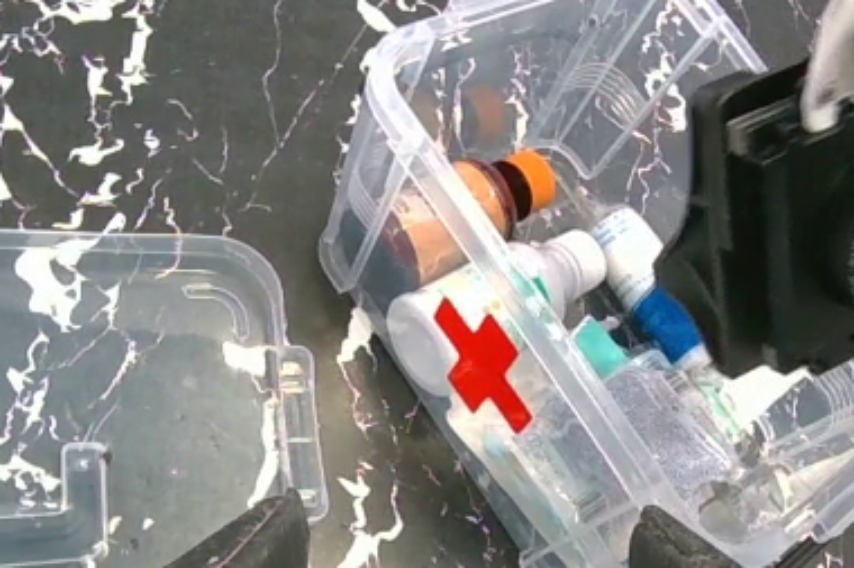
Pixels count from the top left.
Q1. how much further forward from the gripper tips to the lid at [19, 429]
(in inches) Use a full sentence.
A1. The approach depth from the fingertips to the lid at [19, 429] is about 4.8 in.

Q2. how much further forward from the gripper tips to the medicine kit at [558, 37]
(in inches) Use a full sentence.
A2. The approach depth from the fingertips to the medicine kit at [558, 37] is about 10.4 in.

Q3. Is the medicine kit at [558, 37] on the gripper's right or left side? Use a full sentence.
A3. For alignment with the medicine kit at [558, 37], the direction of travel is right.

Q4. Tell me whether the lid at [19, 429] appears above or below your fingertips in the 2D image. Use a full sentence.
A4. The lid at [19, 429] appears above the fingertips in the 2D image.

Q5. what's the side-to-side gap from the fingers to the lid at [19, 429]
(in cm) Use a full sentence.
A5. With respect to the gripper tips, the lateral displacement of the lid at [19, 429] is 16.9 cm to the left.

